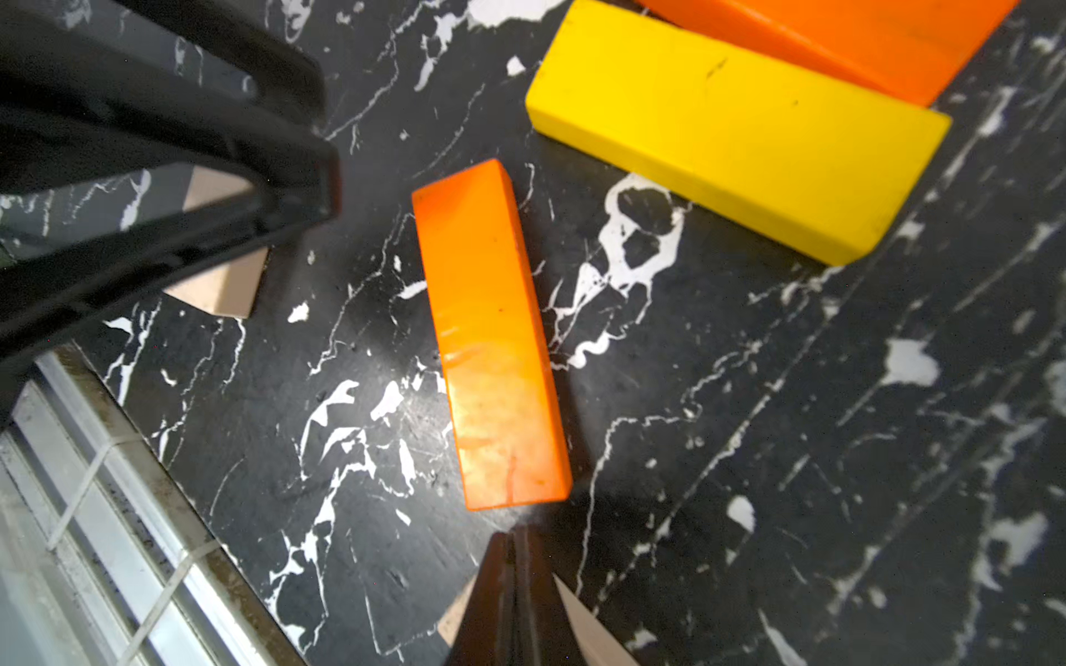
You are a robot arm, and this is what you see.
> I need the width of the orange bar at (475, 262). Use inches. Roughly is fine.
Somewhere near 1 in.
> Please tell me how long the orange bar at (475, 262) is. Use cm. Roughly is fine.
Roughly 9 cm at its longest.
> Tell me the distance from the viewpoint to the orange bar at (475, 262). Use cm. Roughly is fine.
Approximately 10 cm.
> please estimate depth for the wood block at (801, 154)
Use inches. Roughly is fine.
Estimated at 3 in.
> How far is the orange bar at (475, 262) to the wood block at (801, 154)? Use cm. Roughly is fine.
It's about 8 cm.
